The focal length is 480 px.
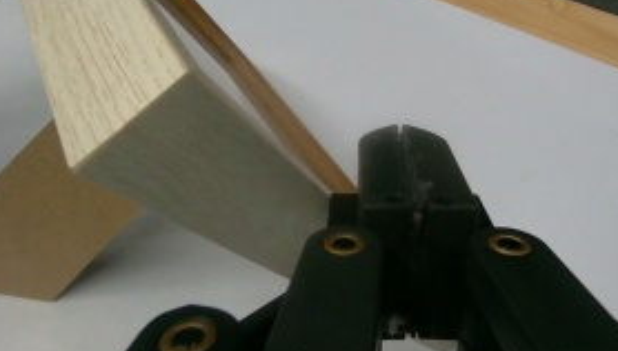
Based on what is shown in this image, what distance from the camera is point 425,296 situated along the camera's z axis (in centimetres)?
8.0

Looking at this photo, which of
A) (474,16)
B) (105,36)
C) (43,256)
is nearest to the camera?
(105,36)

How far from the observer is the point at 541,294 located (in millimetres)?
60

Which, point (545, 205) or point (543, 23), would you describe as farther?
point (543, 23)

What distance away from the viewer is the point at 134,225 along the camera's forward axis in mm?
290

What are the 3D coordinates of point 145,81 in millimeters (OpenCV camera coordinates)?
(-23, -13, 69)

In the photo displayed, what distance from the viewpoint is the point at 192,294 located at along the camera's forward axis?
25.7cm

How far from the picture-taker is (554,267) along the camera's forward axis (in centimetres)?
6.5

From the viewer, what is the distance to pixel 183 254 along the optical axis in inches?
10.76

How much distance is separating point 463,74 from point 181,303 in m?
0.238

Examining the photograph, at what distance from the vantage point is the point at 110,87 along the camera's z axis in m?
0.072

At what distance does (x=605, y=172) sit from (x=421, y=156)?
0.232 m

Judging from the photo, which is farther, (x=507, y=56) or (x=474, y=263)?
(x=507, y=56)

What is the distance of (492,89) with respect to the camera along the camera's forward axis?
324 mm

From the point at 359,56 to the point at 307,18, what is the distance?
0.072m

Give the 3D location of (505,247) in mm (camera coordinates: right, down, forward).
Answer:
(30, 11, 71)

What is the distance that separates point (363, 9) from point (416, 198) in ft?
1.173

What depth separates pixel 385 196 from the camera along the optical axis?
0.081m

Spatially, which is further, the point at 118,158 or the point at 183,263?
the point at 183,263

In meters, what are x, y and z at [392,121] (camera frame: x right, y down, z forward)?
(0.056, -0.036, 0.317)

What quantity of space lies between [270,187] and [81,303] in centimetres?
21.6

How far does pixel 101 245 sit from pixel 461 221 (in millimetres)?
201

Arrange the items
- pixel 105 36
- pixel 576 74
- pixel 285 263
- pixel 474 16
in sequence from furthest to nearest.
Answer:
1. pixel 474 16
2. pixel 576 74
3. pixel 285 263
4. pixel 105 36
